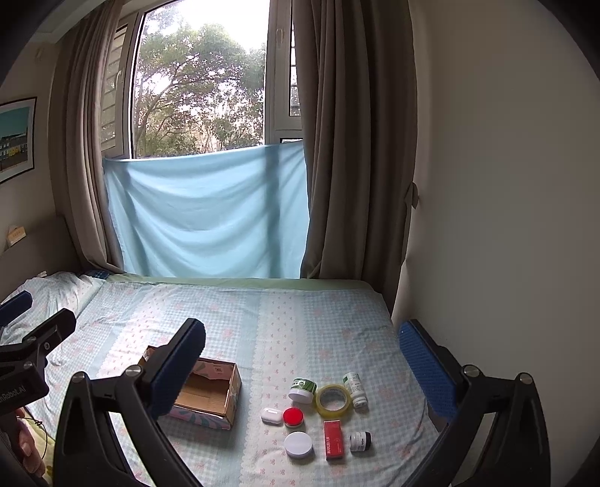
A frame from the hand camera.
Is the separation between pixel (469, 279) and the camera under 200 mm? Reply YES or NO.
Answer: NO
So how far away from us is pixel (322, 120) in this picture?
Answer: Depth: 769 mm.
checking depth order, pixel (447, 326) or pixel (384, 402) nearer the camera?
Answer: Pixel (384, 402).
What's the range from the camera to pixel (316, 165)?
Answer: Close to 873 mm.
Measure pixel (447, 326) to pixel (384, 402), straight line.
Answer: That's roughly 360 mm.
